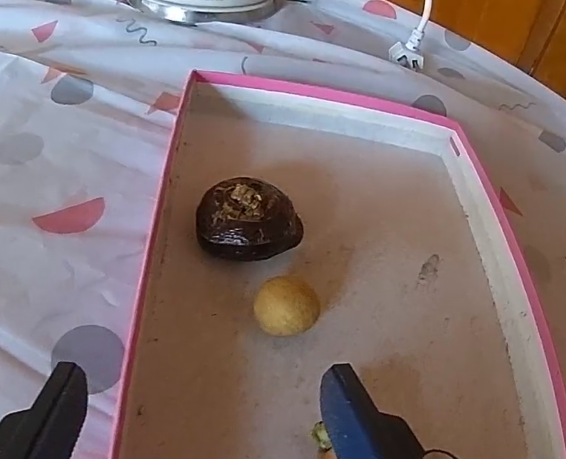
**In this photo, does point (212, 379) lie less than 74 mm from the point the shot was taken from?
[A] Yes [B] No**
[B] No

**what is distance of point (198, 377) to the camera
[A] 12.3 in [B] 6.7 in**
[B] 6.7 in

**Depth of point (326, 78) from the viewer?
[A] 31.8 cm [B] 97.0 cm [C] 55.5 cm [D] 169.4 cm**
[A] 31.8 cm

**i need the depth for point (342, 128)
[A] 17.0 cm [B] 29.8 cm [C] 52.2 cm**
[B] 29.8 cm

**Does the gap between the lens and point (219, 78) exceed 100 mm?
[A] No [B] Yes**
[B] Yes

